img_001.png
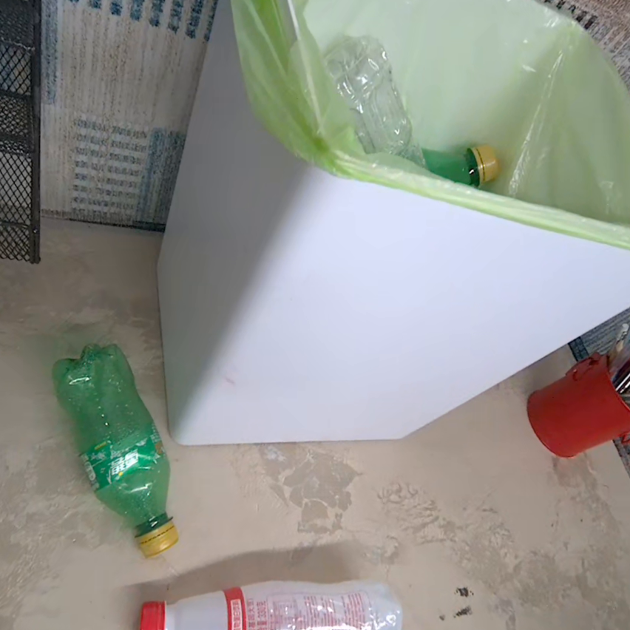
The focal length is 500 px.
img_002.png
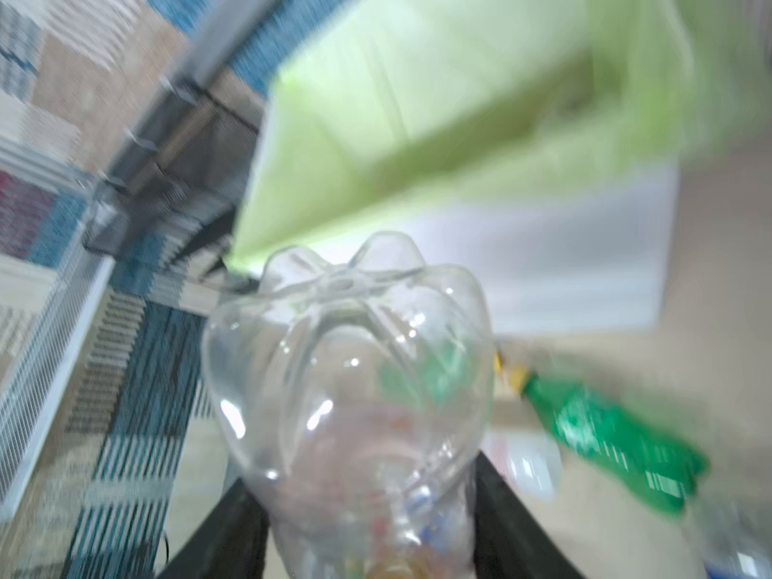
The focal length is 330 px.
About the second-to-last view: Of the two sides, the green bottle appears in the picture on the left.
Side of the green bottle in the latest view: right.
